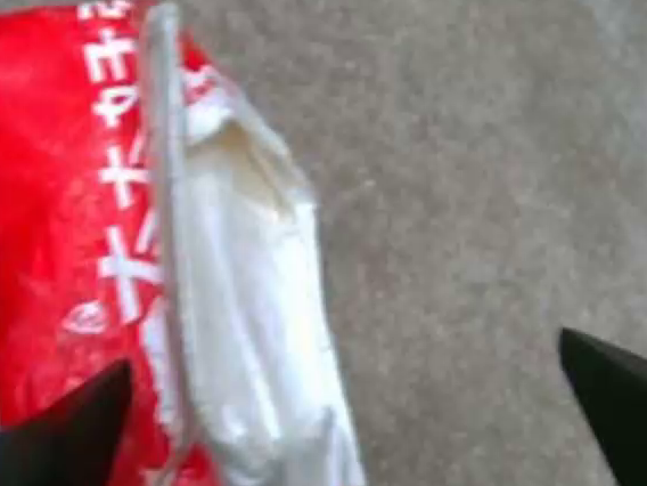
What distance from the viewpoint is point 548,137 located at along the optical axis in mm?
228

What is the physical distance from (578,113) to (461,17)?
0.057 m

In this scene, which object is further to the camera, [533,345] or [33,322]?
[533,345]

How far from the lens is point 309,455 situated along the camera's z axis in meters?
0.125

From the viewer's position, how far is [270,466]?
4.66 inches

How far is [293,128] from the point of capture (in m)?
0.187

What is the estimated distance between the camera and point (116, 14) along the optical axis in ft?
0.535

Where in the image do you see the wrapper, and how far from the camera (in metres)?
(64, 240), 0.137 metres

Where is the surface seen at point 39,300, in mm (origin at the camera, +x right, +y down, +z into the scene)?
(-67, 10, 130)

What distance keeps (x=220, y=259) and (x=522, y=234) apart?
116mm

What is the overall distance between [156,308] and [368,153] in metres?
0.087

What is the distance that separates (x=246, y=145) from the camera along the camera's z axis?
0.492 feet

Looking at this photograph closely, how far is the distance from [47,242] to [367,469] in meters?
0.092

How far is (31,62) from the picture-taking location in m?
0.151

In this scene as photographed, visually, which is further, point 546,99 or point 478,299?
point 546,99

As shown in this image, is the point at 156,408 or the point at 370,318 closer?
the point at 156,408

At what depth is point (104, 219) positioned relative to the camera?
0.142m

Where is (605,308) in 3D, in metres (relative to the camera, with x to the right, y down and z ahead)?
(0.098, 0.017, 0.199)
